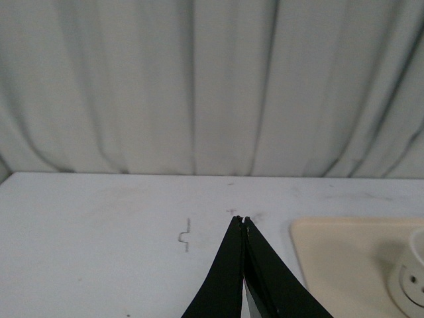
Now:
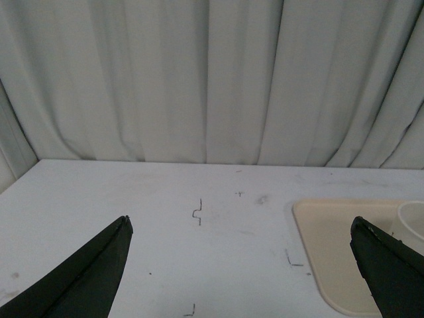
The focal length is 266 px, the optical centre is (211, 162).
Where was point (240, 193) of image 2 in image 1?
[232, 210]
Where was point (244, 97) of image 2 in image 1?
[235, 105]
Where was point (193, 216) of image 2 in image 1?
[180, 240]
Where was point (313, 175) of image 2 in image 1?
[311, 188]
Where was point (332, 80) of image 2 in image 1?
[333, 86]
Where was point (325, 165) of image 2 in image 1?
[324, 175]
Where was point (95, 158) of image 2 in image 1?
[74, 171]
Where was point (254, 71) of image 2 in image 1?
[246, 76]
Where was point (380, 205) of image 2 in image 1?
[385, 222]
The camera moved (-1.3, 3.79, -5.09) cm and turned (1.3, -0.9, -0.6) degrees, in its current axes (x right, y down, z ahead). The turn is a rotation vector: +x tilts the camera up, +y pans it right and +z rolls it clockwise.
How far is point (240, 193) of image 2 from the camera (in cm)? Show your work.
Match in image 1: (232, 210)
Lens distortion: small
With the camera's turn undone = (232, 210) rotated by (-1.3, 0.9, 0.6) degrees = (236, 217)
Parallax in y = 217 - 193 = 24 px
Pixels from centre = 217 - 162 = 55 px
Depth = (focal length * move down - pixels from centre * move ahead) / parallax = (266 * 3.79 - 55 * (-5.09)) / 24 = (1008.14 - (-279.95)) / 24 = 1288.09 / 24 = 53.7 cm
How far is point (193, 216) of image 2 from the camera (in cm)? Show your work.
Match in image 1: (180, 240)
Lens distortion: small
With the camera's turn undone = (180, 240) rotated by (-1.3, 0.9, 0.6) degrees = (183, 246)
Parallax in y = 246 - 216 = 30 px
Pixels from centre = 246 - 162 = 84 px
Depth = (focal length * move down - pixels from centre * move ahead) / parallax = (266 * 3.79 - 84 * (-5.09)) / 30 = (1008.14 - (-427.56)) / 30 = 1435.7 / 30 = 47.9 cm
